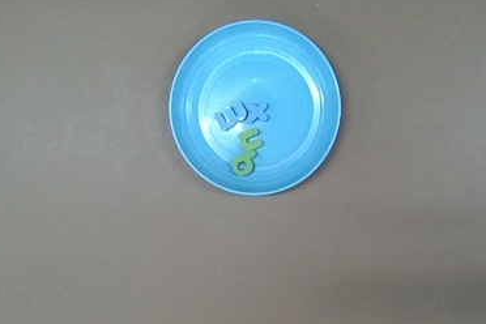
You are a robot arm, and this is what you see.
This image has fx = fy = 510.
Operator: Range to the blue plate seen at (x=254, y=99)? Answer in a sentence.
Robot: The camera is separated from the blue plate seen at (x=254, y=99) by 60.0 cm.
Operator: Compared to 37 cm, is the blue plate seen at (x=254, y=99) wider?
Robot: no
